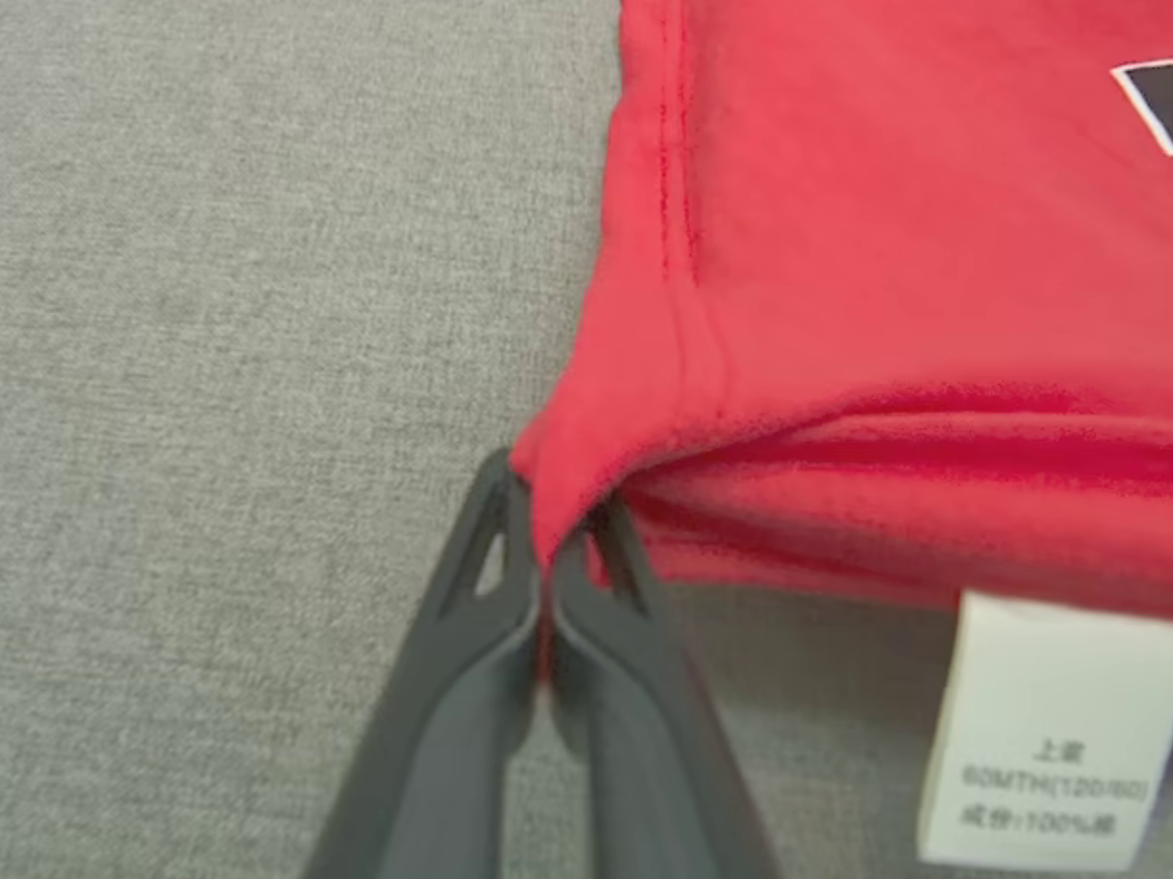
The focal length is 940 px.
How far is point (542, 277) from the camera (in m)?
0.187
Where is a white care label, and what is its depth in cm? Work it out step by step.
Pixel: (1064, 693)
Edges: (1029, 868), (1080, 612)
Size in pixels = sqrt((1080 - 1029)**2 + (868 - 612)**2) = 261 px
Real size ~ 3.1 cm
Distance from the camera = focal length * real size / size in pixels = 940 * 3.1 / 261 = 11.2 cm
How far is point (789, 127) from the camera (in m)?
0.194
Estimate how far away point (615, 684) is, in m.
0.074
